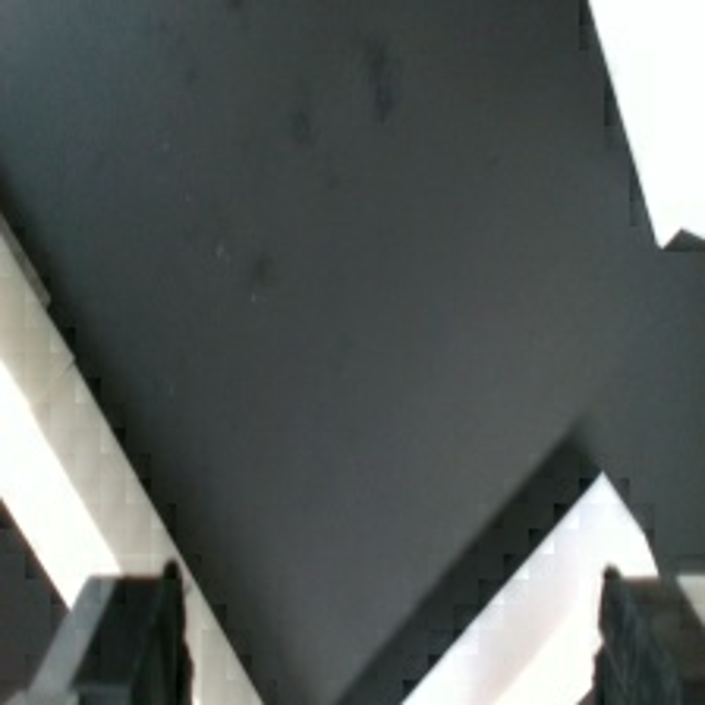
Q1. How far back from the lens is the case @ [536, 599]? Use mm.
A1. The case @ [536, 599] sits about 202 millimetres away.

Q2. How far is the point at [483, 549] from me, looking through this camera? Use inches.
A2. About 8.4 inches.

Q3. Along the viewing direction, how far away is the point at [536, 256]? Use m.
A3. 0.195 metres, roughly.

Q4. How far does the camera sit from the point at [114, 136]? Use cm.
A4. 18.0 centimetres.

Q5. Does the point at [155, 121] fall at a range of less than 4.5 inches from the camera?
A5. no

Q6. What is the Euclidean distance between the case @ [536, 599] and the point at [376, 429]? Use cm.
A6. Roughly 7.6 centimetres in a straight line.

